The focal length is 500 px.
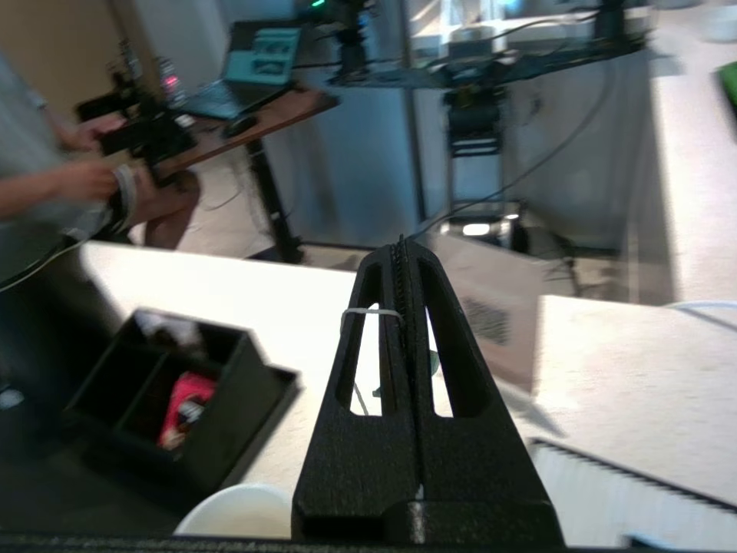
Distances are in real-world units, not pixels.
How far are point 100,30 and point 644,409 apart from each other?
2.94 m

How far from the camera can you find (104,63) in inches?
98.76

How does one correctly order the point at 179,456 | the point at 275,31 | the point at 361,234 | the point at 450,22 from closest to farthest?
the point at 179,456, the point at 450,22, the point at 275,31, the point at 361,234

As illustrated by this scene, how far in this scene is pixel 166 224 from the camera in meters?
1.45

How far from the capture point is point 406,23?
4.734ft

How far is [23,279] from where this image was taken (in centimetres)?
43.3

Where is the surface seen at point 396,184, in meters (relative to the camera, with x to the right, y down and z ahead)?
(0.096, -0.323, 1.741)

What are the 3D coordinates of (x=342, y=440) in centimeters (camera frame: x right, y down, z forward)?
(-0.4, 2.5, 7.6)

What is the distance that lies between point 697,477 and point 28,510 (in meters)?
0.58

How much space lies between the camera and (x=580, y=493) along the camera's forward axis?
0.783ft

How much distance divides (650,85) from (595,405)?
824 millimetres

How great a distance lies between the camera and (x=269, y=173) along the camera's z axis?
1.57 meters

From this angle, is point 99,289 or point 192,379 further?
point 99,289

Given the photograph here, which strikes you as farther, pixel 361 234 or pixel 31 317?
pixel 361 234

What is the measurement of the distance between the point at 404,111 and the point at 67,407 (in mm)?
1336

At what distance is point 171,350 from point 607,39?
1.23 meters

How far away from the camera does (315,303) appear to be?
61.1cm

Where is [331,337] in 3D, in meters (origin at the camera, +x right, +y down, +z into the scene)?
(-0.043, 0.069, 0.561)

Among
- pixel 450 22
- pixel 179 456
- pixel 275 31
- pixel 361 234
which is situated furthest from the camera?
pixel 361 234

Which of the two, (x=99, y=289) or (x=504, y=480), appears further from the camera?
(x=99, y=289)

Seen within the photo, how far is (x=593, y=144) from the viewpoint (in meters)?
1.47

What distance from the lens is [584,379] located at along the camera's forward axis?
46.2cm

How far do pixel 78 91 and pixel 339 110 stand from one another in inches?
63.14
